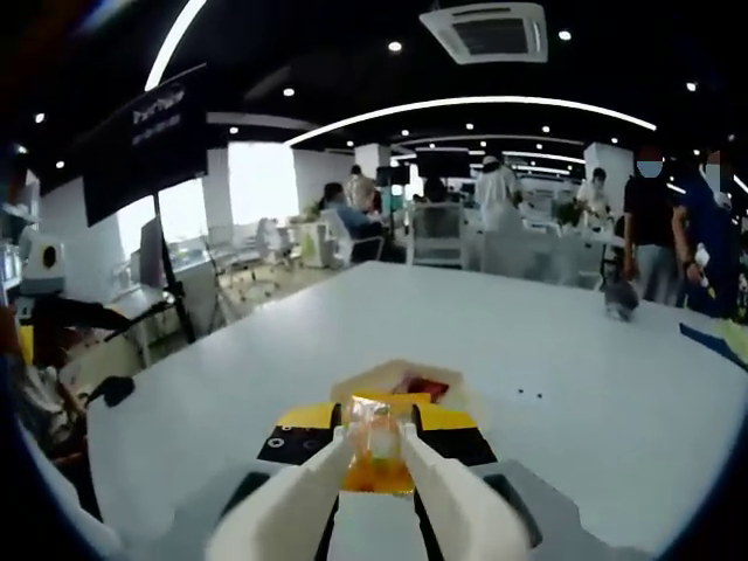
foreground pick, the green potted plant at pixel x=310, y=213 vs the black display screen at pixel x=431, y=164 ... black display screen
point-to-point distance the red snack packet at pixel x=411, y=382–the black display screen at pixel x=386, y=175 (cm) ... 383
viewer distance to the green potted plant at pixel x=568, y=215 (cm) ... 212
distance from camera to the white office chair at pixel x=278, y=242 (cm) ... 381
